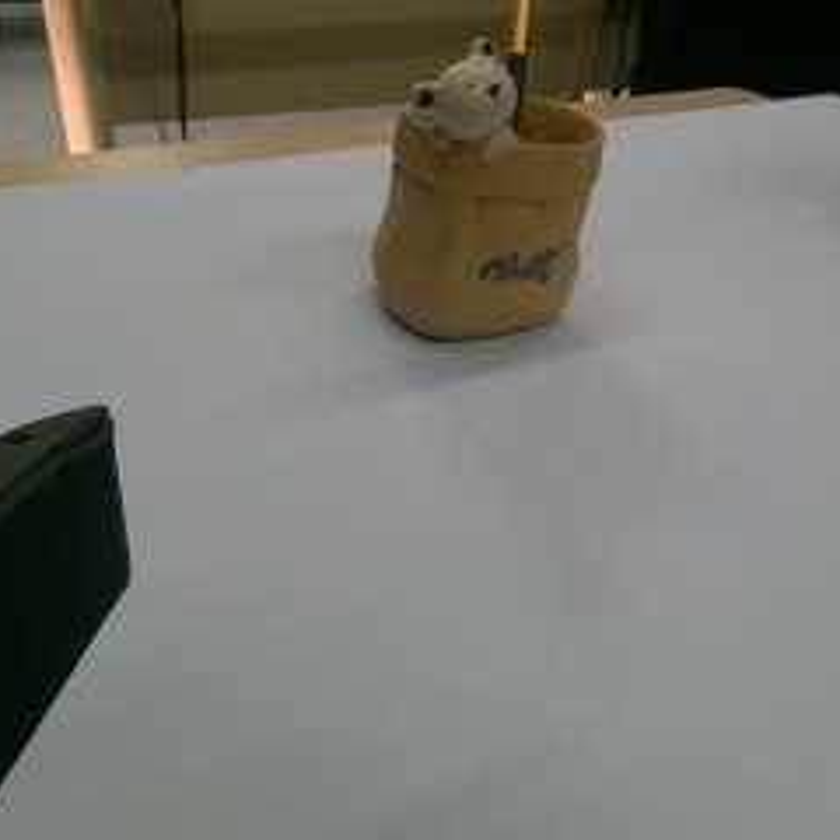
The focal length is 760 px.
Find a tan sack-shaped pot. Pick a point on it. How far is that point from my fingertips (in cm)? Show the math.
Where the fingertips would meet: at (486, 432), depth ≈ 11.2 cm
Tan sack-shaped pot: at (477, 229), depth ≈ 27.1 cm
Ahead = object depth - fingertip depth = 27.1 - 11.2 = 15.9 cm
Right of the fingertips ≈ 1.1 cm
Down from the fingertips ≈ -7.0 cm
Straight-line distance = sqrt(ahead^2 + right^2 + down^2) = sqrt(15.9^2 + 1.1^2 + (-7.0)^2) = 17.4 cm
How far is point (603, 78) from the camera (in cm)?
194.5
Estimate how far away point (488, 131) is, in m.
0.248
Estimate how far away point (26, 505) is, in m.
0.069
